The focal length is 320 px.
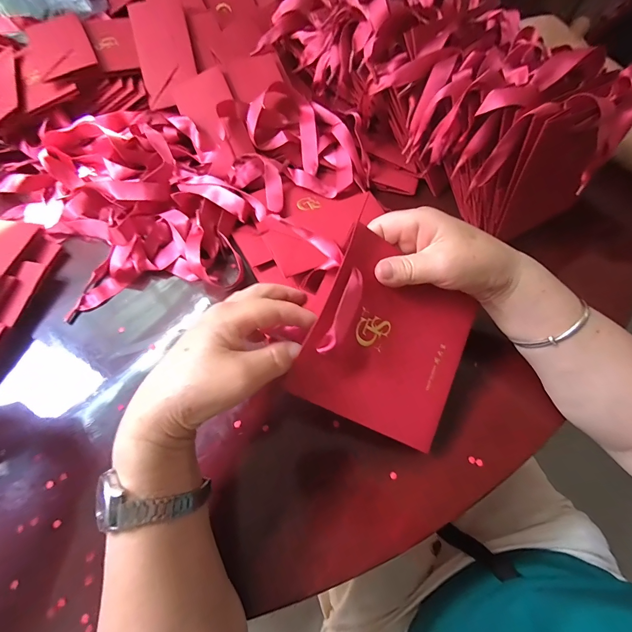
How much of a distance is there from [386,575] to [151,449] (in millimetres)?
360

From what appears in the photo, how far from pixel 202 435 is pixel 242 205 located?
23.9 centimetres

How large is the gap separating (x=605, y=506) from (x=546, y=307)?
39.3 centimetres

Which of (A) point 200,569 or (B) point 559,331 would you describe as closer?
(A) point 200,569

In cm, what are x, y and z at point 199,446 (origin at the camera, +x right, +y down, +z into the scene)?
(-10.1, 11.3, 27.8)

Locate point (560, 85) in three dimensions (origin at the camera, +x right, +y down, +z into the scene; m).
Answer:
(0.231, -0.218, 0.305)

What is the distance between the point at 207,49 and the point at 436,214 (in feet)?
1.37

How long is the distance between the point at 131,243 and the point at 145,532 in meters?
0.28

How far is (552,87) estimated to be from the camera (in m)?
0.31

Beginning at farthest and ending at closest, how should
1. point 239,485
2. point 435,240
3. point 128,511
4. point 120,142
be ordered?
point 120,142 → point 239,485 → point 435,240 → point 128,511

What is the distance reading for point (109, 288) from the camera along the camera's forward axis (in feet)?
1.14

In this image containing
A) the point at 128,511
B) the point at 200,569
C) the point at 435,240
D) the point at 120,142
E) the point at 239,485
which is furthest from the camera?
the point at 120,142

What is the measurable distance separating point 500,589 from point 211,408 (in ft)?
1.15

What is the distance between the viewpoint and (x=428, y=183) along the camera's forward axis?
0.41 metres

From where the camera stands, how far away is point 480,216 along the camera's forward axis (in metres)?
0.37

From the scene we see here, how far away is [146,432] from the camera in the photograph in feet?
0.59

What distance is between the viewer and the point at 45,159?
373mm

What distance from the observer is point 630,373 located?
247 mm

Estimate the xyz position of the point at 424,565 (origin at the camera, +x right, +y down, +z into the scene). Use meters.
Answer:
(0.139, 0.322, 0.415)

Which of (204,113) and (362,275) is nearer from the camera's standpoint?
(362,275)

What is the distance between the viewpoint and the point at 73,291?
0.36 meters

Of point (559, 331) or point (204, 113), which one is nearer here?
point (559, 331)

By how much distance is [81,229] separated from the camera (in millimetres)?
374
